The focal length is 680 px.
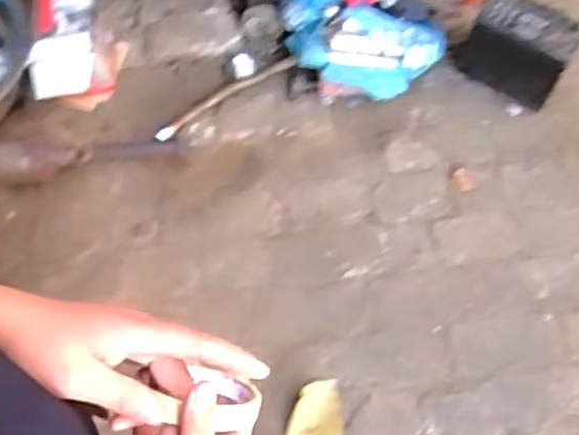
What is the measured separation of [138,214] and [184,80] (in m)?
0.394

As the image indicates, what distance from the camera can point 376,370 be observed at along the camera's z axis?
1390 mm

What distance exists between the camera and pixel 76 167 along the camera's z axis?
1555 mm

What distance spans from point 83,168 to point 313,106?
0.550 meters

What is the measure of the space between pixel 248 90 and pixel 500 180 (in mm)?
634

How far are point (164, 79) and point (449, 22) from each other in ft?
2.335

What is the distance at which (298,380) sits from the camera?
4.529ft

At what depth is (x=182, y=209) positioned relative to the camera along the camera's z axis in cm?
154.2

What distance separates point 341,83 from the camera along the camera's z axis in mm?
1619

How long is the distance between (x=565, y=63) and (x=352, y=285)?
0.662 m

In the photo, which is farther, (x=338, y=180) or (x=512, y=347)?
(x=338, y=180)

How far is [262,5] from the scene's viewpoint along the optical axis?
1682 mm

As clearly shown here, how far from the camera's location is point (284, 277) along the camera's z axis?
146.1 cm

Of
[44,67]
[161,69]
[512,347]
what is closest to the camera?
[512,347]

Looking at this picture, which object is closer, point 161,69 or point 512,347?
point 512,347

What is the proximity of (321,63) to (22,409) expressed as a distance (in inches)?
52.58

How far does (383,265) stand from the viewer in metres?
1.476

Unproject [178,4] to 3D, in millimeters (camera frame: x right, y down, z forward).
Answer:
(-283, -547, 1744)

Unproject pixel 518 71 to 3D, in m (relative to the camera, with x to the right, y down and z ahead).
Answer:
(0.525, -0.334, 1.541)

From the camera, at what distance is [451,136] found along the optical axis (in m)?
1.591

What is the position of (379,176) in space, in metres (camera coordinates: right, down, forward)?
(0.208, -0.095, 1.562)

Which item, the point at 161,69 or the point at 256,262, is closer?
the point at 256,262

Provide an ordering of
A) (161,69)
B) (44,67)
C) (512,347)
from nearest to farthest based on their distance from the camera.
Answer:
(512,347) → (44,67) → (161,69)
